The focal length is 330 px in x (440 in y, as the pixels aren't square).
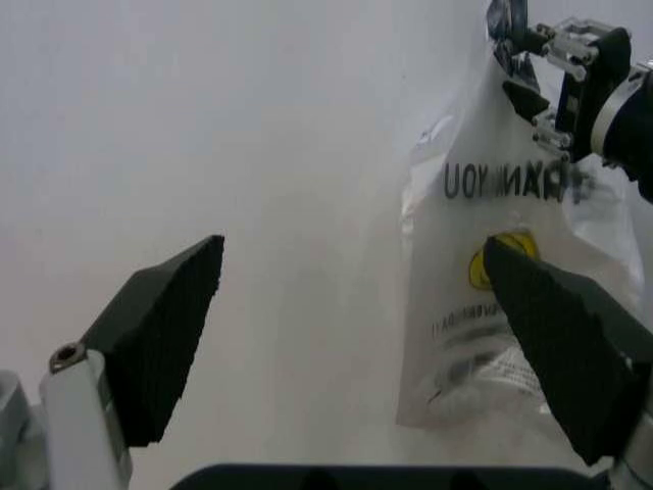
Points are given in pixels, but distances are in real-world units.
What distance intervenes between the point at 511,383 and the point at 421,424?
0.472 ft

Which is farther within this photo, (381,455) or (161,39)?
(381,455)

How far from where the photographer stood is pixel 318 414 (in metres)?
0.477

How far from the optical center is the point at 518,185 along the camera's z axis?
0.435 meters

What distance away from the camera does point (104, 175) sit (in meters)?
0.411

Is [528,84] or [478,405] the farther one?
[478,405]

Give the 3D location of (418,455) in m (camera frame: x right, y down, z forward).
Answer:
(0.143, 0.237, 0.496)

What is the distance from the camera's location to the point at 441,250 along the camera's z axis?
1.388 feet

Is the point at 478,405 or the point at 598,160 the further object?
the point at 478,405

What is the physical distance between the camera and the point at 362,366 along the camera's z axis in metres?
0.470

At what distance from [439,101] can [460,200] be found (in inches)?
3.94

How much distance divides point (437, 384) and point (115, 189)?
1.537ft

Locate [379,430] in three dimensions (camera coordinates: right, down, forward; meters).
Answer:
(0.081, 0.203, 0.486)

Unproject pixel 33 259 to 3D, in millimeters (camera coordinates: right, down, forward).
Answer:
(-377, 12, 421)

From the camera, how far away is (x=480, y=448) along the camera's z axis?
499 mm

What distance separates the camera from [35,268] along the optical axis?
42.2 cm

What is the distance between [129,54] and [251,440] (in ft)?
1.362

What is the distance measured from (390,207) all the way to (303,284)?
14.0 centimetres

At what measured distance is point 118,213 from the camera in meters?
0.420

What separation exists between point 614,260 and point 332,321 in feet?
1.088

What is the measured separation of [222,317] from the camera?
0.448 metres
